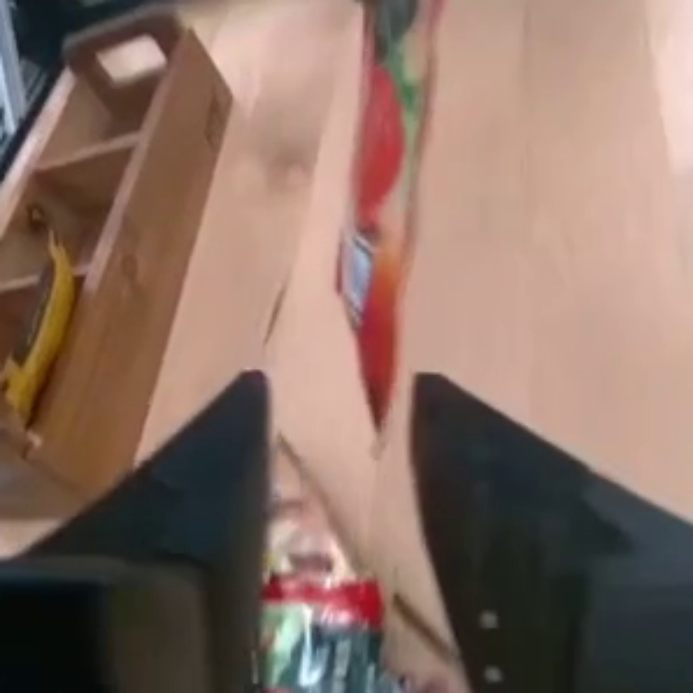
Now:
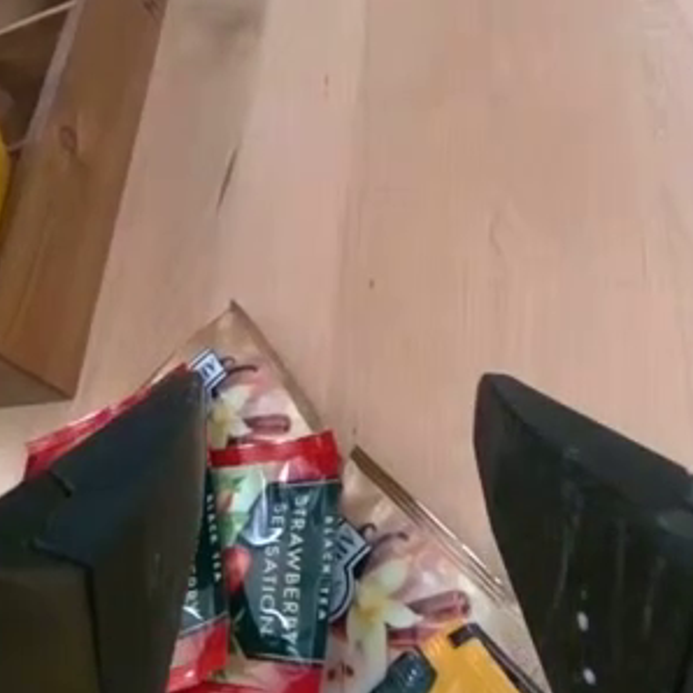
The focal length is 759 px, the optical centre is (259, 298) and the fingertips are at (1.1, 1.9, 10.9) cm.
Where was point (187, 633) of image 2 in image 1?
out of view
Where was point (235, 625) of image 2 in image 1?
out of view
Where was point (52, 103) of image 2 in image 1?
[116, 233]
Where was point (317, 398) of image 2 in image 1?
[359, 544]
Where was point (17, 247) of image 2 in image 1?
[76, 370]
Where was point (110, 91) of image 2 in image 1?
[169, 221]
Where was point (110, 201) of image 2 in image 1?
[163, 325]
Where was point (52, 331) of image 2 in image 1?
[102, 452]
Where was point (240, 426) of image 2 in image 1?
[284, 562]
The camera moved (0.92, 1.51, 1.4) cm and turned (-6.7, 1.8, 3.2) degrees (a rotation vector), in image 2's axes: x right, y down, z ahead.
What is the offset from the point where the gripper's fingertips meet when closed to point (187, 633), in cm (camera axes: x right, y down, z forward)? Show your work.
Same point in image 1: out of view, so can't triangulate
Estimated depth ≈ 19.0 cm
Right of the camera = (x - centre x) × depth / focal length = (187 - 259) × 19.0 / 759 = -1.8 cm
Down from the camera = (y - centre y) × depth / focal length = (633 - 298) × 19.0 / 759 = 8.4 cm
From the fingertips = (right, down, depth) - fingertips = (-1.8, 8.4, 19.0) - (1.1, 1.9, 10.9) = (-2.9, 6.5, 8.1) cm
Would closing now pinch that exact spot? no
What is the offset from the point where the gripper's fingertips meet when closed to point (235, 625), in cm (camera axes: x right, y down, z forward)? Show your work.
Same point in image 1: out of view, so can't triangulate
Estimated depth ≈ 18.6 cm
Right of the camera = (x - centre x) × depth / focal length = (235 - 259) × 18.6 / 759 = -0.6 cm
Down from the camera = (y - centre y) × depth / focal length = (625 - 298) × 18.6 / 759 = 8.0 cm
From the fingertips = (right, down, depth) - fingertips = (-0.6, 8.0, 18.6) - (1.1, 1.9, 10.9) = (-1.7, 6.1, 7.7) cm
Would closing now pinch that exact spot? no
